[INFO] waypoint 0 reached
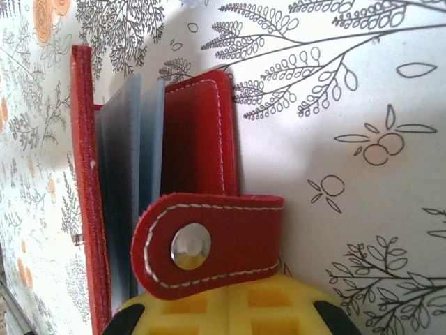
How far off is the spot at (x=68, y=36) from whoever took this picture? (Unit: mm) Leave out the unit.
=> 167
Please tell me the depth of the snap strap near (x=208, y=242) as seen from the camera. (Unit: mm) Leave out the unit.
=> 59
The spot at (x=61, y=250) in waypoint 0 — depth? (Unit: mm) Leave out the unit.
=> 230
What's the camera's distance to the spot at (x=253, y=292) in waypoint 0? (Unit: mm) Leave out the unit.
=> 71
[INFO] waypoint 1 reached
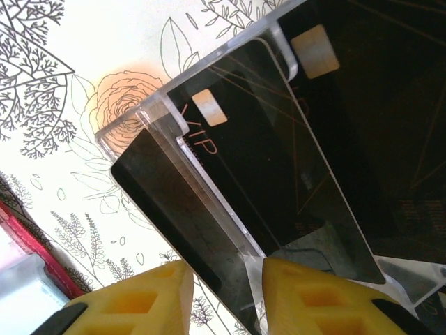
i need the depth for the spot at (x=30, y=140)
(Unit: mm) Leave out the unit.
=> 110
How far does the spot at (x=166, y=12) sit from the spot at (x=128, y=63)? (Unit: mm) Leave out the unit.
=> 27
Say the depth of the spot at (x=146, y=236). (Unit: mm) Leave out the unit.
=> 133
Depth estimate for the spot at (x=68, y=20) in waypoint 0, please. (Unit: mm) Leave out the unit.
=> 164
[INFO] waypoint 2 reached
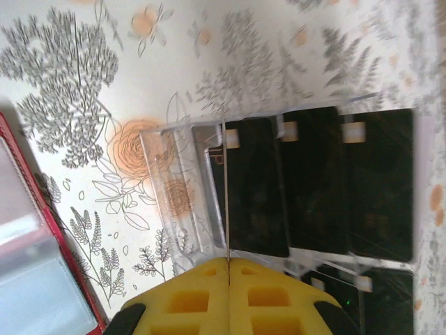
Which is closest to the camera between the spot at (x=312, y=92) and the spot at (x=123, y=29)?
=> spot at (x=123, y=29)
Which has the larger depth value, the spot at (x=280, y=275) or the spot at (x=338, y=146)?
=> spot at (x=338, y=146)
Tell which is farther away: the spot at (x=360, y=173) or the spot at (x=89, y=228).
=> spot at (x=89, y=228)
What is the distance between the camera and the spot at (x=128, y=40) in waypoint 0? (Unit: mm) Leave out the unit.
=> 123
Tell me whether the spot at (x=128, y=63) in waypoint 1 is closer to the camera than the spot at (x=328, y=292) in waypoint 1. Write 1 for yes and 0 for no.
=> 0
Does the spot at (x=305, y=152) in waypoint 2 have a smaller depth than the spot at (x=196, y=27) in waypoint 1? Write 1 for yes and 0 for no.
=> 0
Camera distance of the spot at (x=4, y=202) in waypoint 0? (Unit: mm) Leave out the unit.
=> 387
